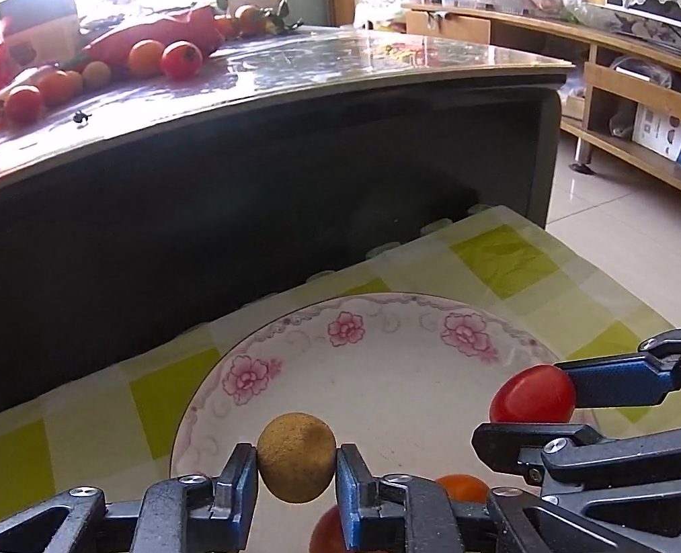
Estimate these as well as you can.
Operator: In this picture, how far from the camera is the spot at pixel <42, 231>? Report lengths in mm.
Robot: 213
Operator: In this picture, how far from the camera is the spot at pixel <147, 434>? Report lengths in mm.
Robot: 237
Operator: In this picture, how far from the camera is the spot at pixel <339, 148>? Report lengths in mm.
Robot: 288
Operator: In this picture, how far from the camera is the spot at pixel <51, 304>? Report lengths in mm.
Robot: 236
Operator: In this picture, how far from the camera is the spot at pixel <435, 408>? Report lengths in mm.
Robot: 235
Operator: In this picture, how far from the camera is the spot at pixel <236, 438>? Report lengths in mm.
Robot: 219
